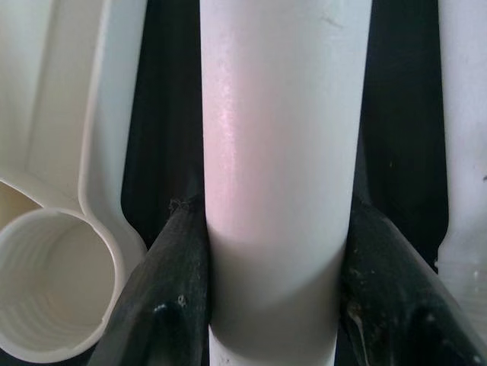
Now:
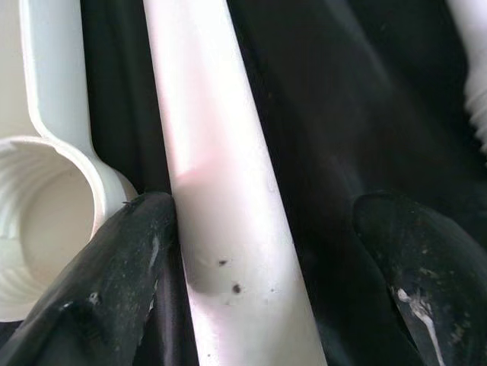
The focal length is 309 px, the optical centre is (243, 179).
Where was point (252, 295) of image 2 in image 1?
out of view
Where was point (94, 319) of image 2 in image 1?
on the gripper
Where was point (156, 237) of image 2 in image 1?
on the gripper
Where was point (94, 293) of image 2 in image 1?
on the gripper
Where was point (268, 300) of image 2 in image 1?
out of view
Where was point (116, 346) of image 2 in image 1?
on the gripper
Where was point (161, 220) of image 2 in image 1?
on the gripper
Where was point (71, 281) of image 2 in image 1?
on the gripper
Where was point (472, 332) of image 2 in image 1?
on the gripper
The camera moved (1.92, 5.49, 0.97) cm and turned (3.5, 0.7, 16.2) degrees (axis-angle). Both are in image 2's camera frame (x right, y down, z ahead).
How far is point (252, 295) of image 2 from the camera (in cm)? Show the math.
Same point in image 1: out of view, so can't triangulate
Depth ≈ 8.3 cm
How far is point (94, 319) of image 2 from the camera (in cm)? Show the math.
Same point in image 1: it moves with the camera, so can't triangulate
Depth ≈ 5.6 cm
